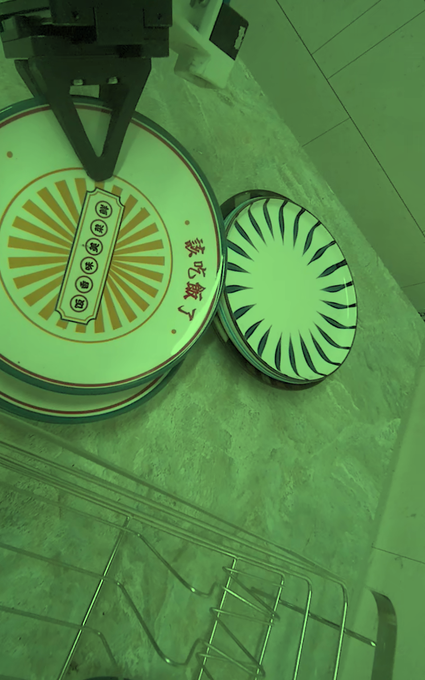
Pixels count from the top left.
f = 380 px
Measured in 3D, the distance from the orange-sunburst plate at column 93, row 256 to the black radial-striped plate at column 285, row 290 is 0.216 meters.
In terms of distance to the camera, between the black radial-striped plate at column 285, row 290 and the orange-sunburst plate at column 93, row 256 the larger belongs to the black radial-striped plate.
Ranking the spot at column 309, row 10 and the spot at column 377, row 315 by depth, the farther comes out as the spot at column 377, row 315.
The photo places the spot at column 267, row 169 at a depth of 0.478 meters.
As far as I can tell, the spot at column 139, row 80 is 0.227 meters from the camera.
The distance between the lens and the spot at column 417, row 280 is 0.695 meters.
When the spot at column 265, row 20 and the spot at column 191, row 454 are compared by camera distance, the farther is the spot at column 265, row 20.
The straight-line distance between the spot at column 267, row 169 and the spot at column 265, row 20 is 0.204 meters.
